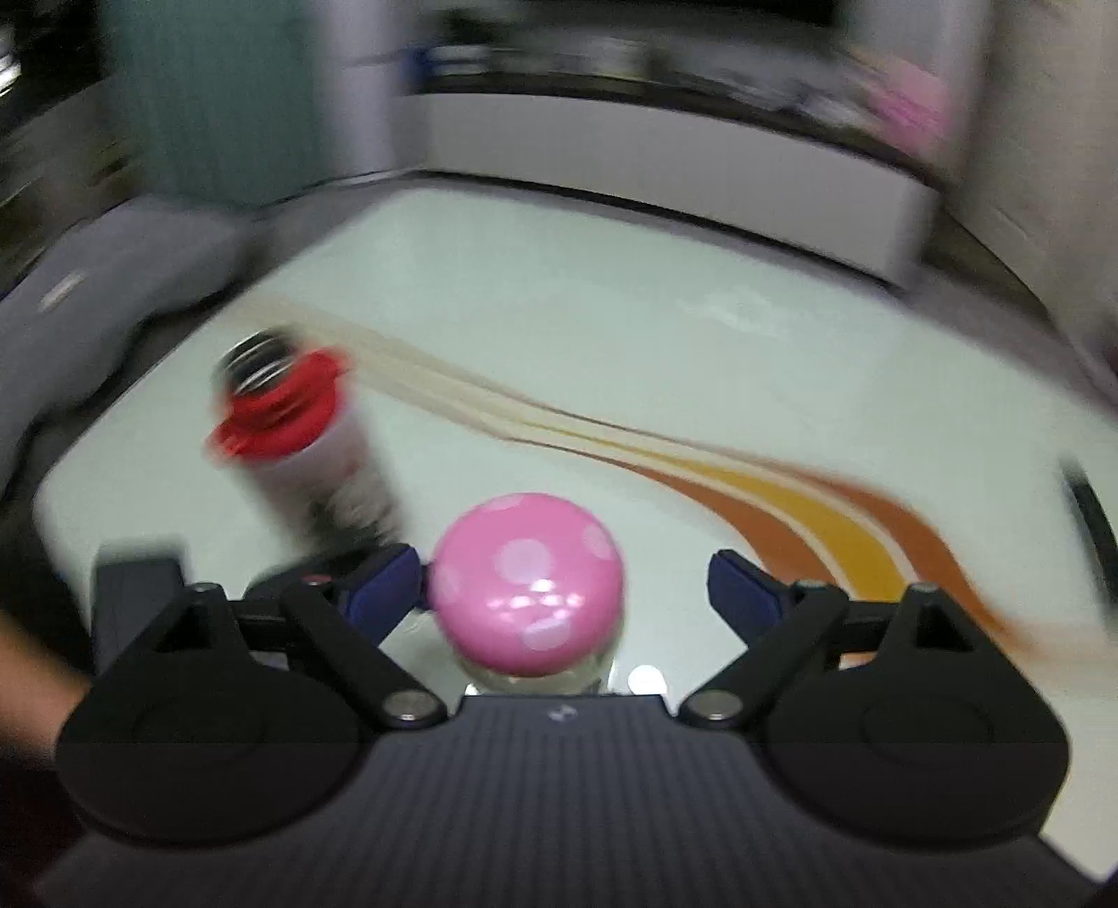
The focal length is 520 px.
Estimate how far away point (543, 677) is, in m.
0.14
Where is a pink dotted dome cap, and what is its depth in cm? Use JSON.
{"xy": [525, 587], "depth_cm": 14.7}
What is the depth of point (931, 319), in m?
1.27
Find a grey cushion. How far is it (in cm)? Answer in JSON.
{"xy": [153, 256], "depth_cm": 74.8}
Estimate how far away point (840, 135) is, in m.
1.16
